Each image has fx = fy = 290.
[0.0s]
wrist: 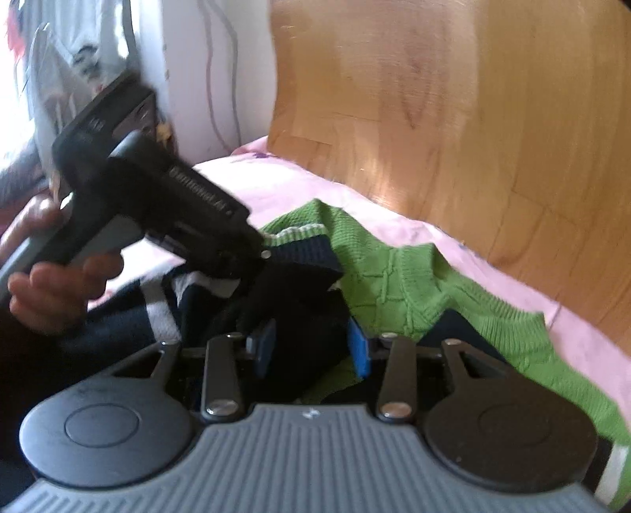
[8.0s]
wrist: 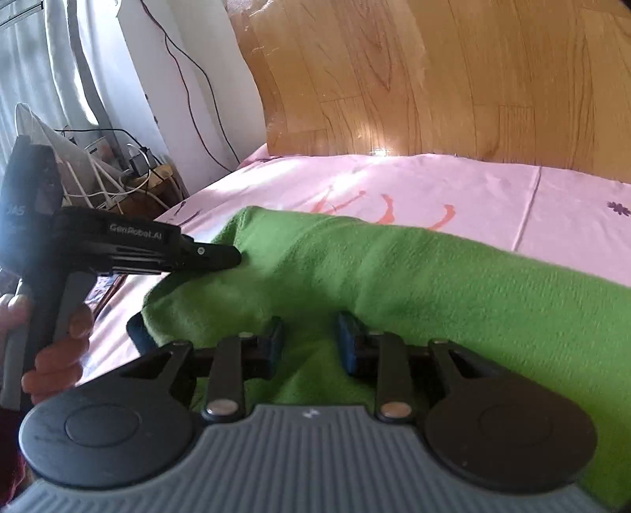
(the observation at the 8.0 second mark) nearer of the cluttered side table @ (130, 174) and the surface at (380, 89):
The surface at (380, 89)
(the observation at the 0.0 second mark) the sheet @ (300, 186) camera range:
16.5 inches
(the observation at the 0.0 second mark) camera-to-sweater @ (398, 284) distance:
8.9 inches
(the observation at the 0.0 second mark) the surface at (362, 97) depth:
12.5 inches
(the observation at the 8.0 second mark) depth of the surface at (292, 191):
17.4 inches
